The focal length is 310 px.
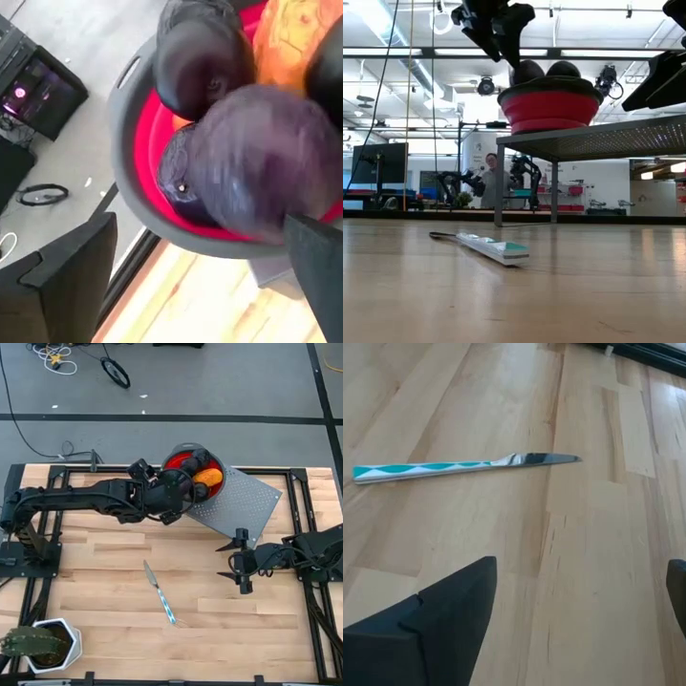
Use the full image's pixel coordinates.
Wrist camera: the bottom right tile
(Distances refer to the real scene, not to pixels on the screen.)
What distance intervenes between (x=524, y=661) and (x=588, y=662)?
49 mm

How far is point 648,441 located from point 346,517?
1.190 feet

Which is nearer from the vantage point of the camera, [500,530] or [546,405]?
[500,530]

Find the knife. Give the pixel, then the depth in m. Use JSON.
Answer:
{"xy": [462, 467], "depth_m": 0.310}

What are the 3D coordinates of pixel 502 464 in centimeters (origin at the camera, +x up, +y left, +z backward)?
(5.2, 1.1, -32.7)

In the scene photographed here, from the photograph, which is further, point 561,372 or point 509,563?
point 561,372

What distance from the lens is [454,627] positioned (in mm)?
76

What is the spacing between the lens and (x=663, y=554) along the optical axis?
0.30 m

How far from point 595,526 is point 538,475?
8.2 cm

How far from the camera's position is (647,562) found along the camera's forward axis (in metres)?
0.29

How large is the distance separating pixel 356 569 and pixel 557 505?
0.18 meters

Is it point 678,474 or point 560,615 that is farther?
point 678,474

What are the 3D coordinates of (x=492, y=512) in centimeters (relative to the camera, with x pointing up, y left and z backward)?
(0.1, 1.8, -29.3)

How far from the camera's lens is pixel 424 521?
0.905 ft

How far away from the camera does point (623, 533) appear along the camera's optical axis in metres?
0.30

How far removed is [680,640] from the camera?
24.8 centimetres

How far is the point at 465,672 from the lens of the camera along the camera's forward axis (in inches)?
3.27

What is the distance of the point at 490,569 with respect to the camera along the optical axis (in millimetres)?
99
